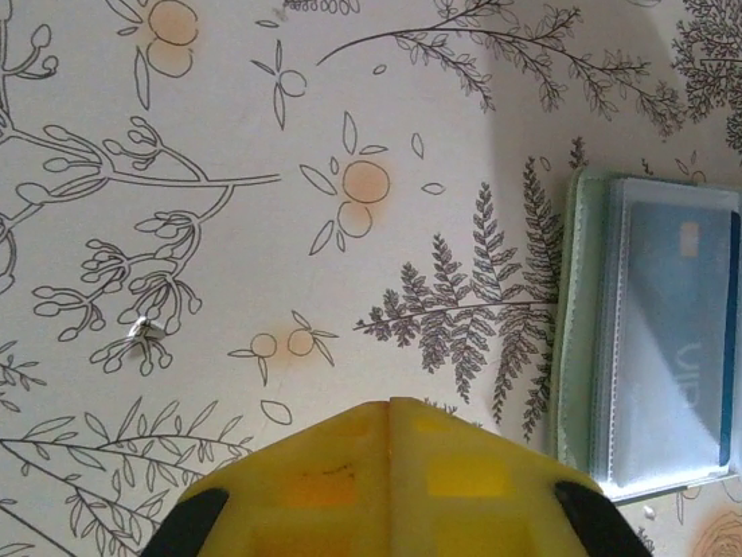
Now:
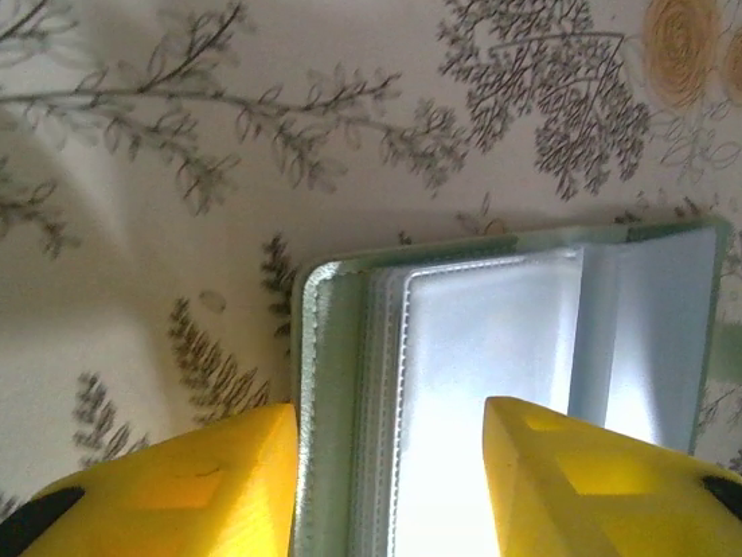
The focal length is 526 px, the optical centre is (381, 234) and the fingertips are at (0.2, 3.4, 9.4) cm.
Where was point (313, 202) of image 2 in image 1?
[600, 123]
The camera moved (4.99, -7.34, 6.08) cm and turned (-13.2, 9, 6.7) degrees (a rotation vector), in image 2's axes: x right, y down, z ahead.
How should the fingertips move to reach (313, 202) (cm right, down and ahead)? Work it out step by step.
Match in image 1: (600, 123)
Lens distortion: small
Corrected for the turn = (600, 123) rotated by (13.2, -9, -6.7) degrees = (500, -25)
Shift in y = -25 - 202 = -227 px
Pixels from centre = -25 - 234 = -259 px
Depth = (focal length * move down - pixels from centre * move ahead) / shift = (526 * (-7.34) - (-259) * 6.08) / (-227) = (-3860.84 - (-1574.72)) / (-227) = -2286.12 / (-227) = 10.1 cm
Right of the camera = (x - centre x) * depth / focal length = (313 - 381) * 10.1 / 526 = -1.3 cm
Down from the camera = (y - centre y) * depth / focal length = (202 - 234) * 10.1 / 526 = -0.6 cm
From the fingertips = (right, down, depth) - fingertips = (-1.3, -0.6, 10.1) - (0.2, 3.4, 9.4) = (-1.5, -4.0, 0.7) cm
If I closed now, would that point be between the fingertips? no
